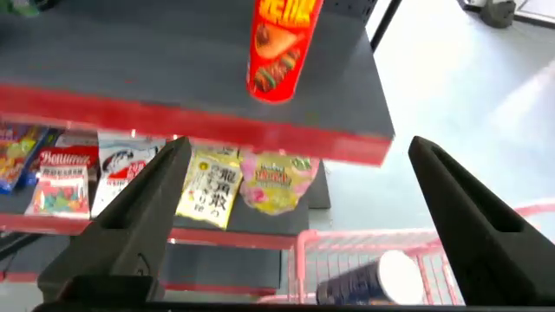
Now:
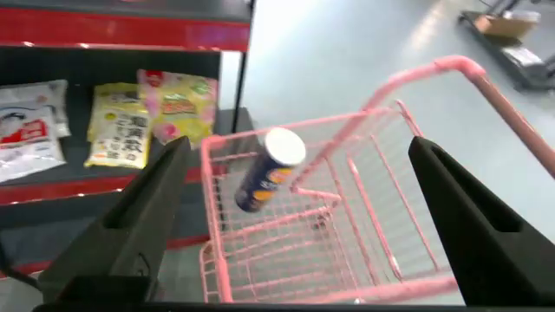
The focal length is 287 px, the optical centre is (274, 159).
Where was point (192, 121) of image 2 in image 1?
[282, 191]
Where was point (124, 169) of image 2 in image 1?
[206, 224]
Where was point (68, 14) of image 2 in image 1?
[212, 117]
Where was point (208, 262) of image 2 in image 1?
out of view
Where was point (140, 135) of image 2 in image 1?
[226, 191]
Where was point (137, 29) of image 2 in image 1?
[273, 136]
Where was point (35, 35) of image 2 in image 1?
[178, 133]
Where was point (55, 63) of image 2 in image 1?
hidden
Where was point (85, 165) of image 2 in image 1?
[172, 212]
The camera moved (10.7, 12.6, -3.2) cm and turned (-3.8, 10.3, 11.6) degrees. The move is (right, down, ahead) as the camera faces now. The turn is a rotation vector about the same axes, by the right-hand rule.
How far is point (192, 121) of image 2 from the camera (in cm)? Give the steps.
Same point in image 1: (282, 191)
Lens distortion: small
With the camera's turn undone = (282, 191) rotated by (3.8, -10.3, -11.6) degrees = (235, 175)
Parallax in y = 175 − 121 = 54 px
Pixels from centre = 175 − 159 = 16 px
Depth = (focal length × move down − pixels from centre × move ahead) / parallax = (287 × 12.6 − 16 × (-3.2)) / 54 = (3616.2 − (-51.2)) / 54 = 3667.4 / 54 = 67.9 cm
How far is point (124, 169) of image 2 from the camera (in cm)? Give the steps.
Same point in image 1: (206, 224)
Lens distortion: small
With the camera's turn undone = (206, 224) rotated by (3.8, -10.3, -11.6) degrees = (164, 226)
Parallax in y = 226 − 169 = 57 px
Pixels from centre = 226 − 159 = 67 px
Depth = (focal length × move down − pixels from centre × move ahead) / parallax = (287 × 12.6 − 67 × (-3.2)) / 57 = (3616.2 − (-214.4)) / 57 = 3830.6 / 57 = 67.2 cm
